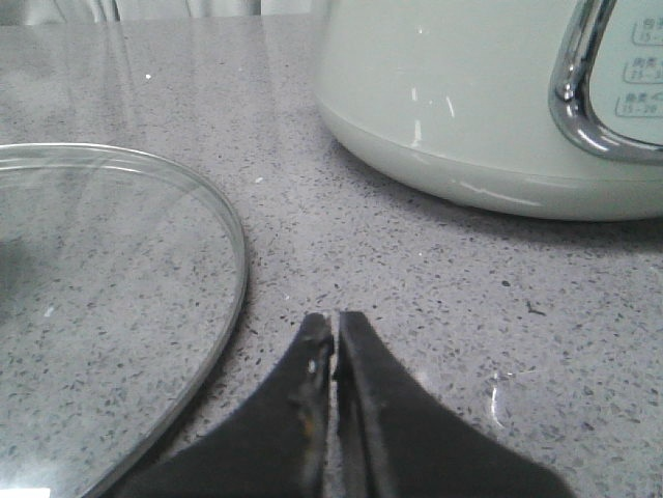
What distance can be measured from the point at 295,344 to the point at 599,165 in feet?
0.49

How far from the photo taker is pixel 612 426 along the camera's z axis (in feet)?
0.50

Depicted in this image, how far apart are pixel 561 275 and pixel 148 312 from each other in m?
0.17

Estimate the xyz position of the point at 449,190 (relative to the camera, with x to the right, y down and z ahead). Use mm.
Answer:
(52, -17, 228)

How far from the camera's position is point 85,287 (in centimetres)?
20.7

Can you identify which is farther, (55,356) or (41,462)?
(55,356)

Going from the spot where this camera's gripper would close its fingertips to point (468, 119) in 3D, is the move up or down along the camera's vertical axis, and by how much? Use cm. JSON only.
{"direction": "up", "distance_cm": 7.5}

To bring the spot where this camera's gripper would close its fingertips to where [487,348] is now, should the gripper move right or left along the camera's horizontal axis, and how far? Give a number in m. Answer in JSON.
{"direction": "right", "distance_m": 0.054}

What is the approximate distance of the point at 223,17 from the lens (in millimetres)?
613

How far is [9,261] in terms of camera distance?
22.2cm

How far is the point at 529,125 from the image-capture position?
0.19 m

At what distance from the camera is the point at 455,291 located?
0.20 meters

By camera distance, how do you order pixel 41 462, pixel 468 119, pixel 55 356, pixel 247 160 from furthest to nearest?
pixel 247 160
pixel 468 119
pixel 55 356
pixel 41 462

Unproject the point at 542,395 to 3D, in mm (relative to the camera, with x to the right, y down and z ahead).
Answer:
(66, 53, 162)

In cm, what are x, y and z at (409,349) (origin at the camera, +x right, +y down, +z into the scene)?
(2.7, 4.2, 17.8)

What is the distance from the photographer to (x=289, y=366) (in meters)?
0.09

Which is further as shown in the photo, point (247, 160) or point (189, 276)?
point (247, 160)

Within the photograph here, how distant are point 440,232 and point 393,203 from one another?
32 mm

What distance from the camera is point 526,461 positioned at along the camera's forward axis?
59 millimetres

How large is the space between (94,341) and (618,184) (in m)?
0.20

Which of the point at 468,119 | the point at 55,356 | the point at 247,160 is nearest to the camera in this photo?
the point at 55,356

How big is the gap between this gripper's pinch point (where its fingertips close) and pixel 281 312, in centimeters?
8.0

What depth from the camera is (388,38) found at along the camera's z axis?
0.21m

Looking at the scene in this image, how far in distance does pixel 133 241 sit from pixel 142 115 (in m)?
0.16

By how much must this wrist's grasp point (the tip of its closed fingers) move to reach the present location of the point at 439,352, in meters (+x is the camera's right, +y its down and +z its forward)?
(0.038, 0.010, 0.061)

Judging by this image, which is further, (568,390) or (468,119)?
(468,119)

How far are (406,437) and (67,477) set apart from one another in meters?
0.12
